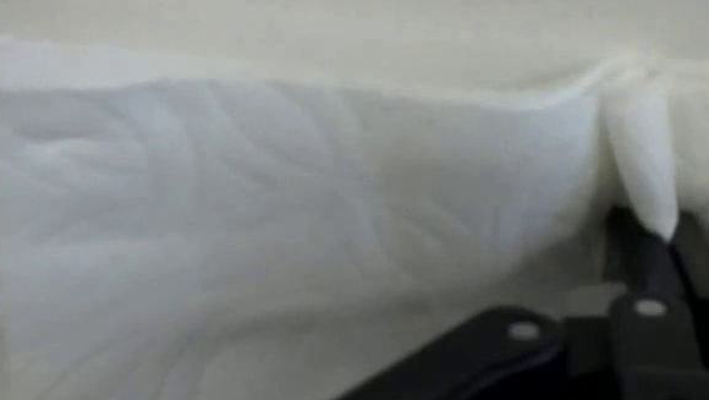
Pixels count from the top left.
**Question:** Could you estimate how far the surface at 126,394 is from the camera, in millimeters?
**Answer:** 176 millimeters.

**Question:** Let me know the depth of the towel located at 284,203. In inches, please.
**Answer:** 6 inches.

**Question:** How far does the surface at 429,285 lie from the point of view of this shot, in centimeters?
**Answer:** 17 centimeters.

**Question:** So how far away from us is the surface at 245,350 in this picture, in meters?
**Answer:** 0.17 meters.

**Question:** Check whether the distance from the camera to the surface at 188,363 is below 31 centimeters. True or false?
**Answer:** True.

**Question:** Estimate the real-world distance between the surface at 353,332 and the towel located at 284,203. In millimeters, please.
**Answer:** 29 millimeters.

